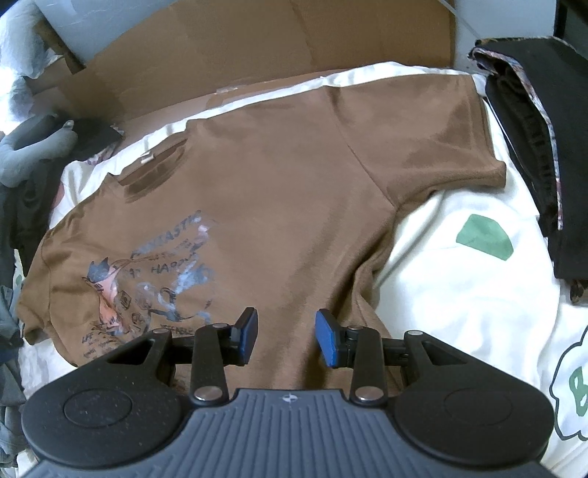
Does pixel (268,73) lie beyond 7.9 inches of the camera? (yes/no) Yes
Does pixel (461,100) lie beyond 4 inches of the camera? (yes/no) Yes
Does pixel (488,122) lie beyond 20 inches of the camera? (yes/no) No
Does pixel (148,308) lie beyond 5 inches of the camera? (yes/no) Yes
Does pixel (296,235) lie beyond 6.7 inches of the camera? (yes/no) Yes
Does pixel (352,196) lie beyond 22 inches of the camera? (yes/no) No
